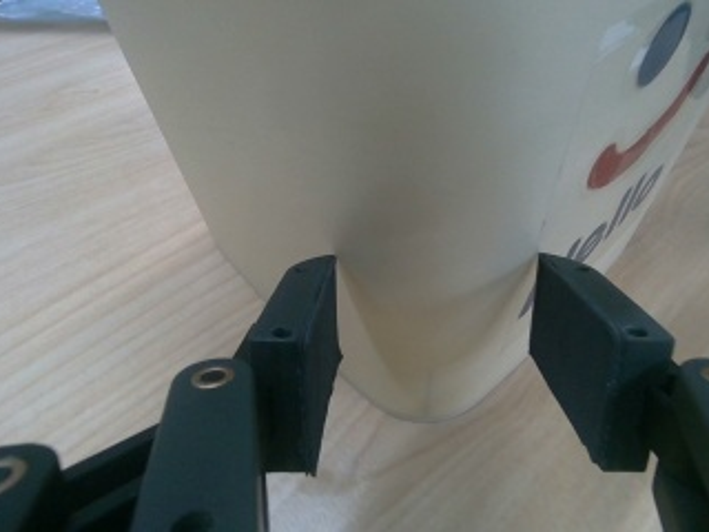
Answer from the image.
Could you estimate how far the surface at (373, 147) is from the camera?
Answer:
2.8 in
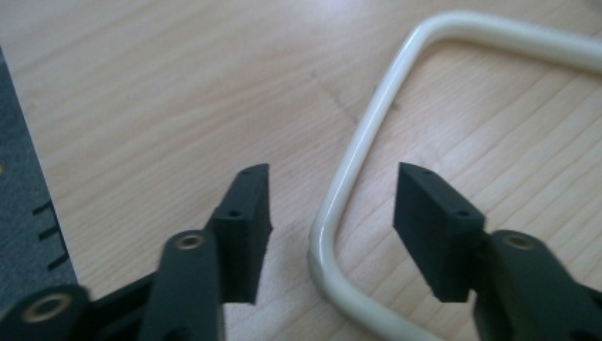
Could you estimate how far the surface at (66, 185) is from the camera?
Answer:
6.2 in
